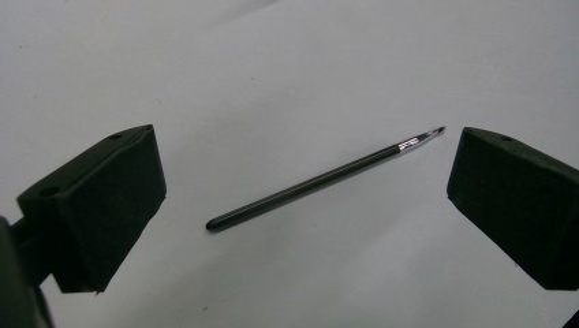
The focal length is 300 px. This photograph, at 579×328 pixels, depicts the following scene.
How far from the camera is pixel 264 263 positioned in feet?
0.481

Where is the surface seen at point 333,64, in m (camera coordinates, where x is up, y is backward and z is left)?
(0.069, -0.207, -0.031)

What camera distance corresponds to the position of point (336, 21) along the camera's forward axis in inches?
8.98

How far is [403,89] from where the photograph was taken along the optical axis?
200 millimetres

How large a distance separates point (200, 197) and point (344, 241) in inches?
3.16

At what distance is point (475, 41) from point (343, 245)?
0.191 metres

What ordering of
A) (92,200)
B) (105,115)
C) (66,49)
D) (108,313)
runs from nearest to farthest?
1. (92,200)
2. (108,313)
3. (105,115)
4. (66,49)

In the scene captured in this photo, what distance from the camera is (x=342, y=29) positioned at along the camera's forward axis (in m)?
0.224

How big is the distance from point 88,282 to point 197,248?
89 mm

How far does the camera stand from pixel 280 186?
165 mm

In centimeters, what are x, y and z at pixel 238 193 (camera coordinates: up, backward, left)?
(-1.6, -16.2, 2.8)

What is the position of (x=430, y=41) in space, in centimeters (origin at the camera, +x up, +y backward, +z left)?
(9.2, -22.2, -10.6)

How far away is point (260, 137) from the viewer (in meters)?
0.179

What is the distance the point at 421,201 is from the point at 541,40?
180mm

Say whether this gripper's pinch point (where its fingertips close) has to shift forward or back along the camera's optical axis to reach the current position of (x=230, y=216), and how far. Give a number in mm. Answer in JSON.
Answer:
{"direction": "forward", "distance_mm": 46}

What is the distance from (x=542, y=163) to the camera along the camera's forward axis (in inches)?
2.55

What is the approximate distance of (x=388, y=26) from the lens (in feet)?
0.747

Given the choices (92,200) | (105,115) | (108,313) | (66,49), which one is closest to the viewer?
(92,200)

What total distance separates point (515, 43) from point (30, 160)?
0.337 meters

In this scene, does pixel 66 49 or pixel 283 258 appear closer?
pixel 283 258

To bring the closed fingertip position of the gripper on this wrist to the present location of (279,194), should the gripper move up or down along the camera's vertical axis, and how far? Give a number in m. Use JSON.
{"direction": "down", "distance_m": 0.021}

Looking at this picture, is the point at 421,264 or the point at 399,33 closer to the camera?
the point at 421,264

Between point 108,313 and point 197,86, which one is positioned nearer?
point 108,313

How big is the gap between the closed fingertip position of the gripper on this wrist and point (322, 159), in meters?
0.068

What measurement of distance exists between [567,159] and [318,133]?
0.152m

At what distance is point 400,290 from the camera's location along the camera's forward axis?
143mm

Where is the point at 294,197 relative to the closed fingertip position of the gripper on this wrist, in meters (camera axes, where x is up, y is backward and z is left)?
(-0.023, -0.055, 0.002)
